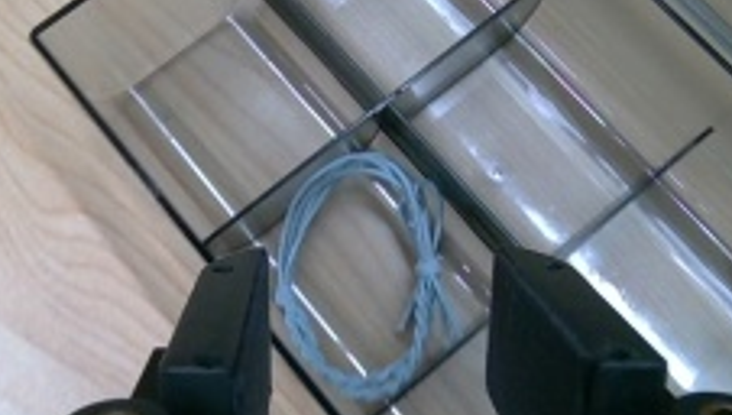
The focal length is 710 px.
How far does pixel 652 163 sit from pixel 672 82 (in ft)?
0.087

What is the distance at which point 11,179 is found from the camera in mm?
202

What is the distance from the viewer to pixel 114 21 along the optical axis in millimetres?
188

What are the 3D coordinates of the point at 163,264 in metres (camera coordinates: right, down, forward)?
(-0.058, 0.016, 0.197)

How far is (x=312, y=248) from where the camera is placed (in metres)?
0.200

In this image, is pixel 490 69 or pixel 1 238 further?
pixel 490 69

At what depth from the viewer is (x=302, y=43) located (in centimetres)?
21.7

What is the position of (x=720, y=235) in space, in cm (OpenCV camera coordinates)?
(10.1, 0.8, 20.7)

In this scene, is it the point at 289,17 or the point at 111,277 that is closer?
the point at 111,277

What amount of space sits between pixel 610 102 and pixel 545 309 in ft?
0.487

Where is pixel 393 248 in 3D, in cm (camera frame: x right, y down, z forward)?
(0.7, 1.2, 20.1)

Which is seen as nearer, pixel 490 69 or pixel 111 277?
pixel 111 277

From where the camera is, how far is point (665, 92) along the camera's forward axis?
0.218 metres

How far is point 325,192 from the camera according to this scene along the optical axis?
0.658 ft

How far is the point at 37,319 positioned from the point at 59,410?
0.086 feet

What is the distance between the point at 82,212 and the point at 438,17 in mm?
122

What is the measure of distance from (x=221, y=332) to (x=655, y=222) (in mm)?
164

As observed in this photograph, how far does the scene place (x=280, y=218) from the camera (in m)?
0.200

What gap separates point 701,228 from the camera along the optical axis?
8.17 inches

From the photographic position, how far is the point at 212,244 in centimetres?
17.8

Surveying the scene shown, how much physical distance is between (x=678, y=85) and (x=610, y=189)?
4.0 cm
